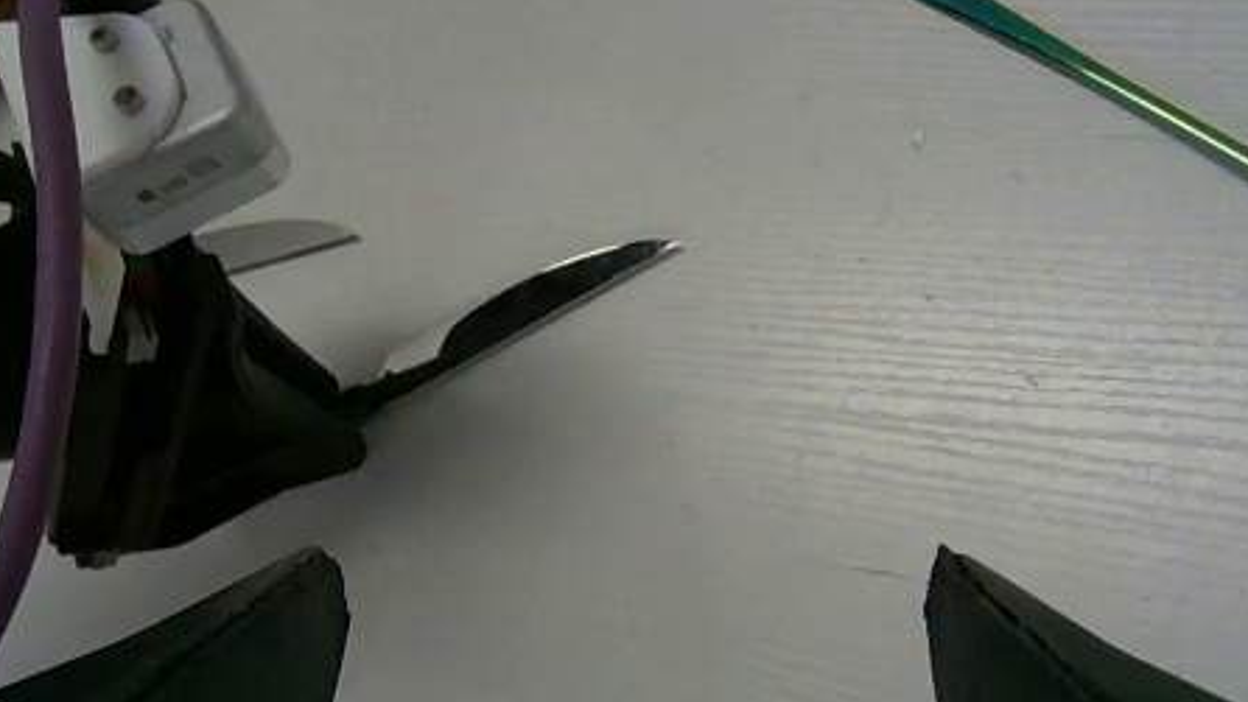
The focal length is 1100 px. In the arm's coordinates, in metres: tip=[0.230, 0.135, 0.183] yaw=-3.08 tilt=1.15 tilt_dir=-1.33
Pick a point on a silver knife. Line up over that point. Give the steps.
Silver knife: at (558, 289)
Going straight down, the gripper lands at: (887, 647)
Gap right in the picture ≈ -0.103 m
Gap up in the picture ≈ 0.118 m
Picture right, in the arm's axes = (cos(yaw), sin(yaw)) = (cos(-3.08), sin(-3.08)) = (-0.998, -0.062)
Picture up, in the arm's axes = (-sin(yaw), cos(yaw)) = (0.062, -0.998)
Move = gap right × picture right + gap up × picture up = -0.103 × (-0.998, -0.062) + 0.118 × (0.062, -0.998) = (0.110, -0.111) m
New position = tip + move = (0.230, 0.135) + (0.110, -0.111) = (0.340, 0.024) m
Distance to move = √(0.110² + (-0.111)²) = 0.156 m
Already lined up (within 0.02 m)? 0.156 ≥ 0.02, so no
